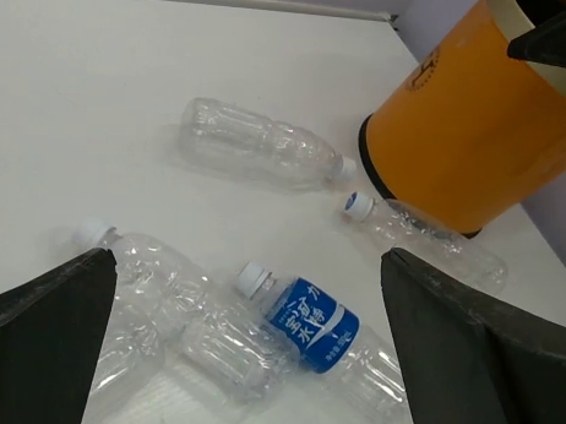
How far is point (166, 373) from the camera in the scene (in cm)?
39.0

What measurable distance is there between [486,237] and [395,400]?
32.9cm

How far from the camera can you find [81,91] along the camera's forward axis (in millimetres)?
498

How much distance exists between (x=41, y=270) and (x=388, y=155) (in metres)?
0.433

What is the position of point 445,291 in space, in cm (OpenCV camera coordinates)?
(3.5, 1.7, 10.4)

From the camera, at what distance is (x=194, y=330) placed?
1.376ft

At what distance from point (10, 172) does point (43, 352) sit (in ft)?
1.230

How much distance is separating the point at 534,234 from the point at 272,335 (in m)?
0.534

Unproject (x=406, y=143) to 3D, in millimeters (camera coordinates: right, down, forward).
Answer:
(155, -86, 607)

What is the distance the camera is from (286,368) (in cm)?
43.8

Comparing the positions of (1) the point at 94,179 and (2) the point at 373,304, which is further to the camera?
(2) the point at 373,304

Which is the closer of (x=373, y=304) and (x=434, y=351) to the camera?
(x=434, y=351)

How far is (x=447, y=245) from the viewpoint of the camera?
573 millimetres

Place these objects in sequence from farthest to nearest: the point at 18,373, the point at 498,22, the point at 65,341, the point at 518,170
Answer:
the point at 518,170, the point at 498,22, the point at 65,341, the point at 18,373

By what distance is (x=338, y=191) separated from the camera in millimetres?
605

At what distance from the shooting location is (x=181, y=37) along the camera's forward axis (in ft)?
2.038

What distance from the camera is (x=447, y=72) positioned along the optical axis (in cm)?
55.5

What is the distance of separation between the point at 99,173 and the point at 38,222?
3.06 inches

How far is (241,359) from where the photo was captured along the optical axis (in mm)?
425

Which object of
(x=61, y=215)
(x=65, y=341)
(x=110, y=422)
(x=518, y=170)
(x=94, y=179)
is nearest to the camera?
(x=65, y=341)

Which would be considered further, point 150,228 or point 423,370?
point 150,228

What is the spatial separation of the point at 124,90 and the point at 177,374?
31.4 centimetres

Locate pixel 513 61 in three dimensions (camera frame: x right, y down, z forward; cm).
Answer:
(23.3, -15.2, 48.5)
